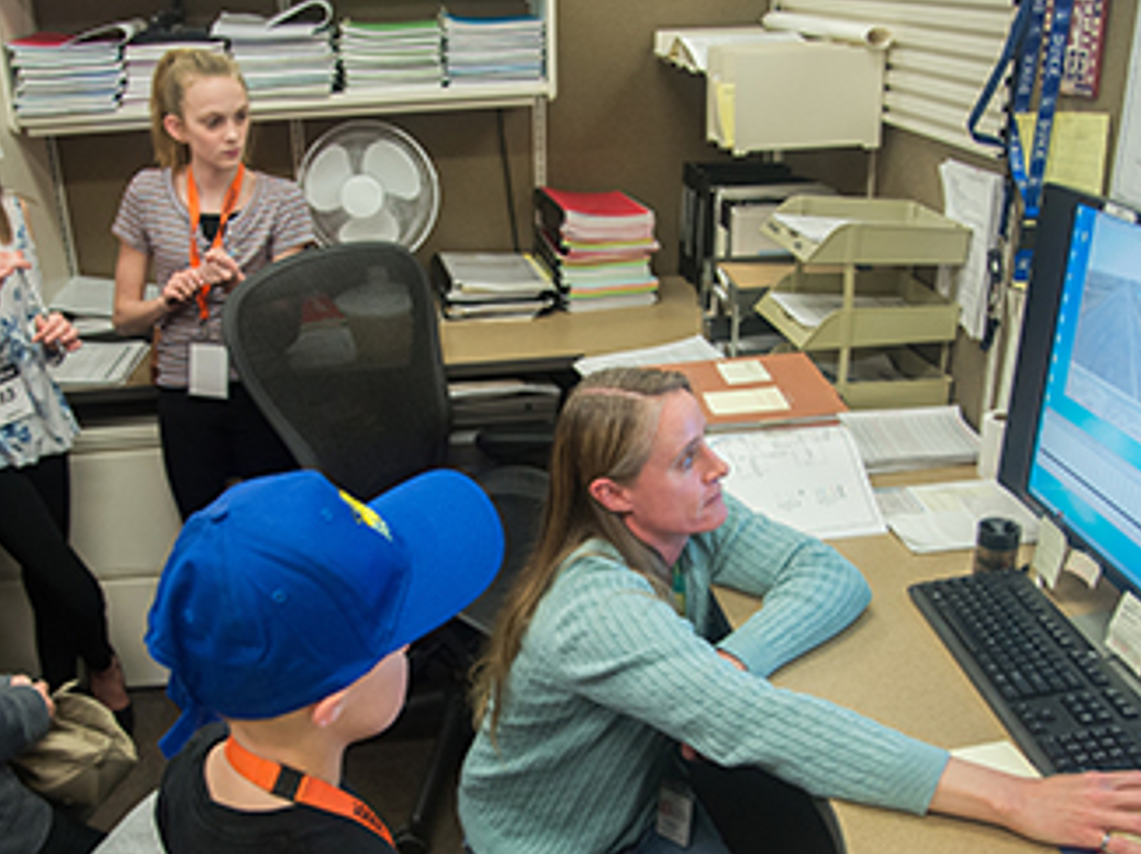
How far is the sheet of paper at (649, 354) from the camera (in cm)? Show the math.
Opposite edges: (573, 366), (718, 348)
Physical span: about 30.9 cm
Span in the image = sqrt((718 - 573)^2 + (366 - 348)^2) = 146 px
Focal length: about 1100 px
Distance = focal length * physical span / span in the image = 1100 * 30.9 / 146 = 232.8 cm
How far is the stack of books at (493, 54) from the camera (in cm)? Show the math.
Opposite edges: (443, 48), (546, 48)
Physical span: about 23.8 cm
Span in the image = 546 - 443 = 103 px
Distance = focal length * physical span / span in the image = 1100 * 23.8 / 103 = 254.2 cm
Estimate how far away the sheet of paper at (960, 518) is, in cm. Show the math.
Opposite edges: (887, 527), (1032, 513)
Physical span: about 21.8 cm
Span in the image = sqrt((1032 - 887)^2 + (527 - 513)^2) = 146 px
Distance = focal length * physical span / span in the image = 1100 * 21.8 / 146 = 164.2 cm
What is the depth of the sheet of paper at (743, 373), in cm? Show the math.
Opposite edges: (718, 373), (768, 370)
Physical span: about 8.7 cm
Span in the image = sqrt((768 - 718)^2 + (373 - 370)^2) = 50 px
Distance = focal length * physical span / span in the image = 1100 * 8.7 / 50 = 191.4 cm
